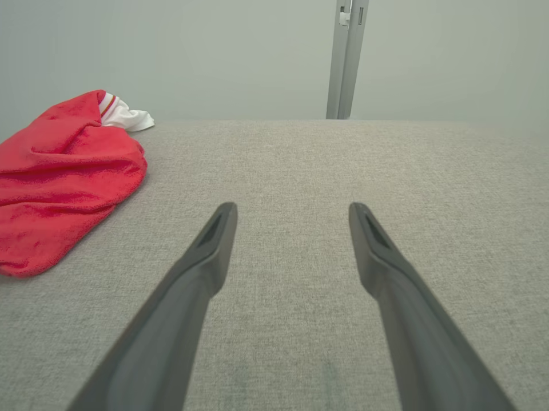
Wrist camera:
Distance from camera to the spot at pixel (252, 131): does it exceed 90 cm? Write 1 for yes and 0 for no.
0
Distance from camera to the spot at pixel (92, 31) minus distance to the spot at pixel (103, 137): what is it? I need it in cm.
~32.2 cm.
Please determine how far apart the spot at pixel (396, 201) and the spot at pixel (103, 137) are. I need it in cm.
~29.6 cm.
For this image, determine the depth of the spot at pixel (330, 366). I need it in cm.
~15.8 cm.
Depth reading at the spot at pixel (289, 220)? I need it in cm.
~23.8 cm.
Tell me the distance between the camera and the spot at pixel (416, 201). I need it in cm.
~25.4 cm.
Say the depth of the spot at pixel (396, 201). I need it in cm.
~25.5 cm.
